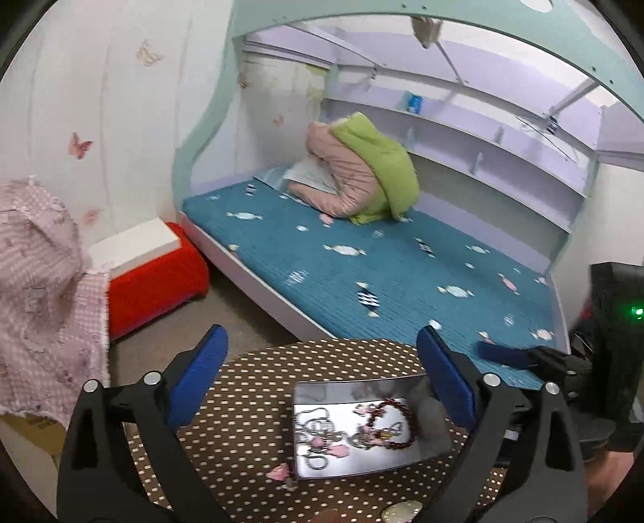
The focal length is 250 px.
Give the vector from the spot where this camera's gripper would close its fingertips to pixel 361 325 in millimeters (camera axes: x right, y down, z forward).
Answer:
(117, 166, 588)

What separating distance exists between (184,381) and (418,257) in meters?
1.13

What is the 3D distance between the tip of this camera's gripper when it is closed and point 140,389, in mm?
96

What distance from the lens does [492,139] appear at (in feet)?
3.47

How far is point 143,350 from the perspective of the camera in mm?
864

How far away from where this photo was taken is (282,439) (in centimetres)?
20.5

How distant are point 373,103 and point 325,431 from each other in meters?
1.77

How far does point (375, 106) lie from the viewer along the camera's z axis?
4.531 feet

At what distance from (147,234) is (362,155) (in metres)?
1.12

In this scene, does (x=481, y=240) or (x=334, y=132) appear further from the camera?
(x=481, y=240)

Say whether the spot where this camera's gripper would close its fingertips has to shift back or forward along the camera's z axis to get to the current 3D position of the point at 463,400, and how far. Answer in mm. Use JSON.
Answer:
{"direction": "back", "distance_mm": 68}

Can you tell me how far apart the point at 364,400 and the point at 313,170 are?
4.037 ft

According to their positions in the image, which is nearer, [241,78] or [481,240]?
[241,78]

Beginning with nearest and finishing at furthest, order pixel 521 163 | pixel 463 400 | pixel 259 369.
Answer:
pixel 463 400 < pixel 259 369 < pixel 521 163

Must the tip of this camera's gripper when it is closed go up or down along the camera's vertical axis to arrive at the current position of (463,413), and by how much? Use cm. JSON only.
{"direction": "down", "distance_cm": 1.7}

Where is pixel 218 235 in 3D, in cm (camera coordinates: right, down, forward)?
(-44.7, -9.9, 100.0)

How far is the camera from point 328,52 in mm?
1305

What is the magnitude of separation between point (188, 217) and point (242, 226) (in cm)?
32.9

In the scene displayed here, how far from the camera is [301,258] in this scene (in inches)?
37.23

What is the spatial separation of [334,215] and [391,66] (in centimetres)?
112.8

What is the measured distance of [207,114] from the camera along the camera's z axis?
1.03m

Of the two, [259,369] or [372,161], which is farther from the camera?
[372,161]

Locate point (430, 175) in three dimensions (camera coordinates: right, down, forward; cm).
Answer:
(69.4, -53.8, 141.5)

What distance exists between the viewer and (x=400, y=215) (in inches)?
51.43

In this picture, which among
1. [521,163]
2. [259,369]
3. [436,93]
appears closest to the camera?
[259,369]

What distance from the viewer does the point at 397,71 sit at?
1.23 metres

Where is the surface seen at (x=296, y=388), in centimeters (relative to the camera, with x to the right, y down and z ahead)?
(-2.4, 11.8, 20.4)
